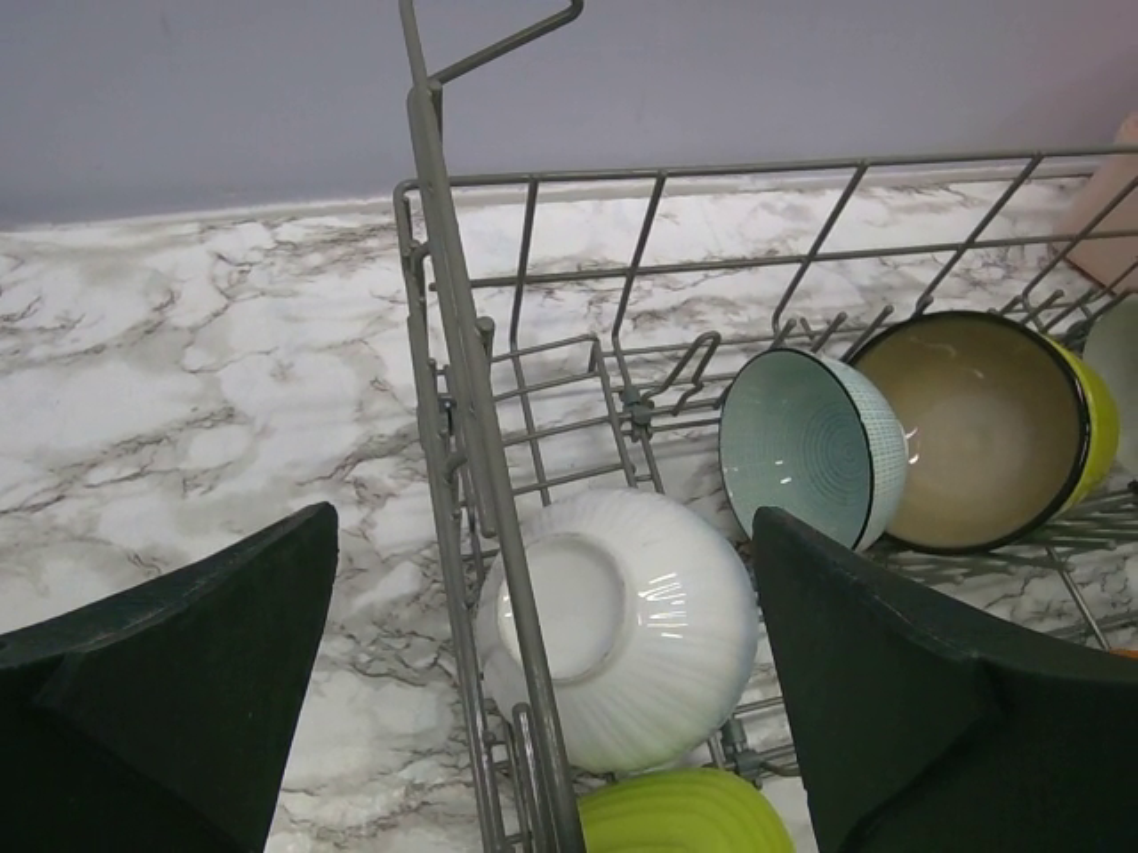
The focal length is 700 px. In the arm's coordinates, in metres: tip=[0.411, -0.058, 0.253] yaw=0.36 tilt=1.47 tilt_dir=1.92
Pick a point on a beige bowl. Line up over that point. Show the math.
Beige bowl: pixel (985, 398)
Spot straight below the gripper: (516, 678)
Gap right in the image ~ 0.244 m
Gap up in the image ~ 0.155 m
Image right, in the arm's axes = (cos(yaw), sin(yaw)) = (cos(0.36), sin(0.36)) = (0.936, 0.352)
Image up, in the arm's axes = (-sin(yaw), cos(yaw)) = (-0.352, 0.936)
Move = gap right * image right + gap up * image up = 0.244 * (0.936, 0.352) + 0.155 * (-0.352, 0.936) = (0.174, 0.231) m
New position = tip + move = (0.411, -0.058) + (0.174, 0.231) = (0.585, 0.173) m
Distance to move = sqrt(0.174**2 + 0.231**2) = 0.289 m
Lined up already (within 0.02 m)? 0.289 >= 0.02, so no
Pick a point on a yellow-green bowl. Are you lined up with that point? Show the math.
Yellow-green bowl: pixel (697, 809)
Spot straight below the gripper: (516, 678)
Gap right in the image ~ 0.067 m
Gap up in the image ~ -0.041 m
Image right, in the arm's axes = (cos(yaw), sin(yaw)) = (cos(0.36), sin(0.36)) = (0.936, 0.352)
Image up, in the arm's axes = (-sin(yaw), cos(yaw)) = (-0.352, 0.936)
Move = gap right * image right + gap up * image up = 0.067 * (0.936, 0.352) + (-0.041) * (-0.352, 0.936) = (0.077, -0.015) m
New position = tip + move = (0.411, -0.058) + (0.077, -0.015) = (0.488, -0.073) m
Distance to move = sqrt(0.077**2 + (-0.015)**2) = 0.078 m
Lined up (within 0.02 m)? 0.078 >= 0.02, so no
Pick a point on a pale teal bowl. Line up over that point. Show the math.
Pale teal bowl: pixel (811, 439)
Spot straight below the gripper: (516, 678)
Gap right in the image ~ 0.138 m
Gap up in the image ~ 0.119 m
Image right, in the arm's axes = (cos(yaw), sin(yaw)) = (cos(0.36), sin(0.36)) = (0.936, 0.352)
Image up, in the arm's axes = (-sin(yaw), cos(yaw)) = (-0.352, 0.936)
Move = gap right * image right + gap up * image up = 0.138 * (0.936, 0.352) + 0.119 * (-0.352, 0.936) = (0.087, 0.160) m
New position = tip + move = (0.411, -0.058) + (0.087, 0.160) = (0.498, 0.102) m
Distance to move = sqrt(0.087**2 + 0.160**2) = 0.182 m
Lined up already (within 0.02 m)? 0.182 >= 0.02, so no
